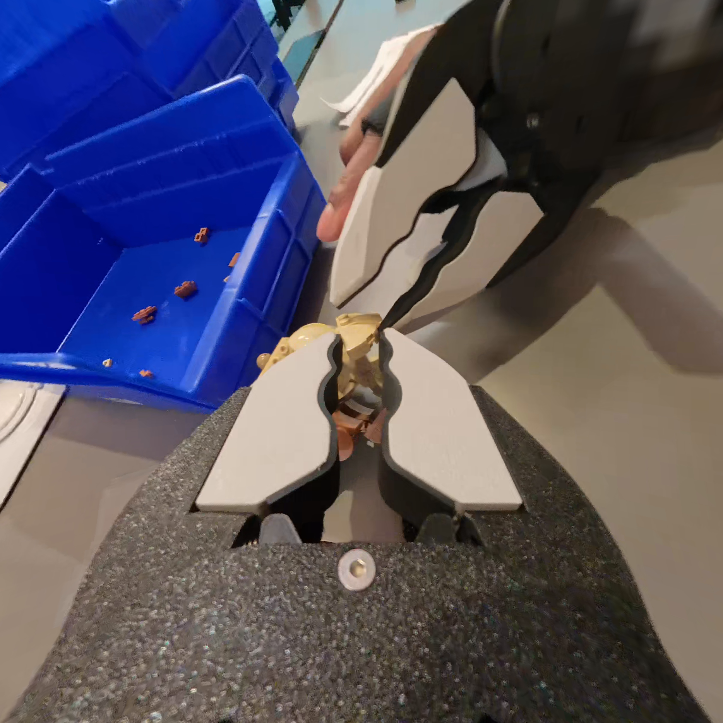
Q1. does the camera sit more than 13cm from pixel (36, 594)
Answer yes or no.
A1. Yes

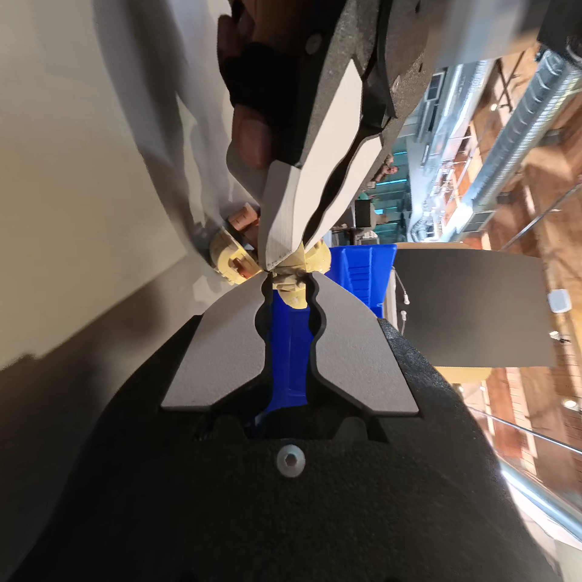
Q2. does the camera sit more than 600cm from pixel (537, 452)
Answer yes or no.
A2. No

